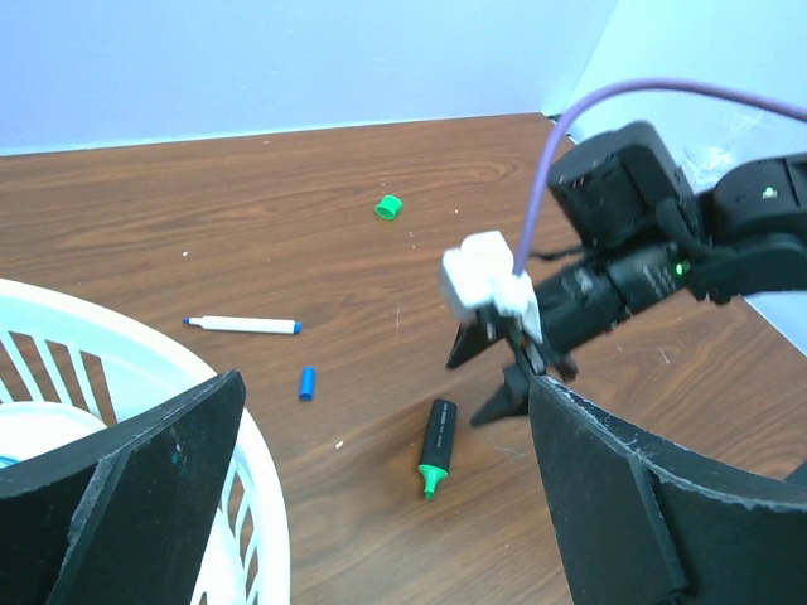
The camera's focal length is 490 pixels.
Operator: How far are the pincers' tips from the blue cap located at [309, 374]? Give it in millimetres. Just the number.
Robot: 329
